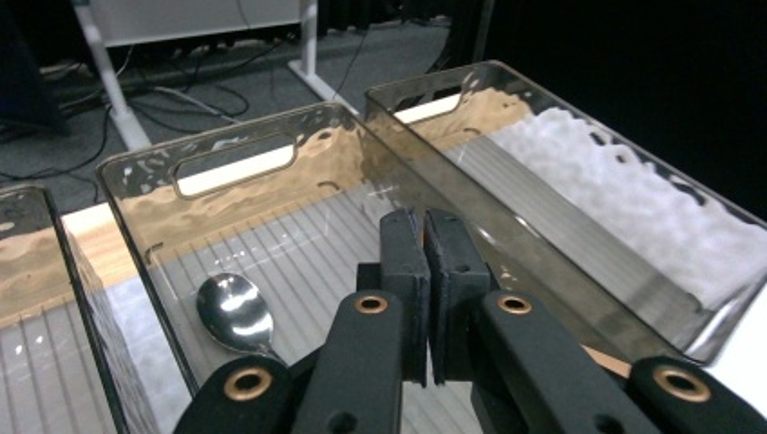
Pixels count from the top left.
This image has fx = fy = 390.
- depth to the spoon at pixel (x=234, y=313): 23 centimeters
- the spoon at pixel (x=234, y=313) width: 4 centimeters
